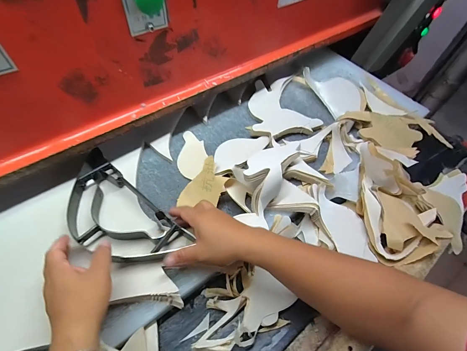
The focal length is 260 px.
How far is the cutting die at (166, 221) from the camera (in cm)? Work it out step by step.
Edges: (74, 182), (163, 258)
Actual size ≈ 18.9 cm
Apparent size = √((163 - 74)² + (258 - 182)²) = 117 px
Distance from the camera = focal length × actual size / apparent size = 260 × 18.9 / 117 = 42.0 cm
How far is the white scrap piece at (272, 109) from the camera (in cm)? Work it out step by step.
Edges: (248, 102), (322, 124)
Actual size ≈ 18.6 cm
Apparent size = √((322 - 248)² + (124 - 102)²) = 77 px
Distance from the camera = focal length × actual size / apparent size = 260 × 18.6 / 77 = 62.8 cm
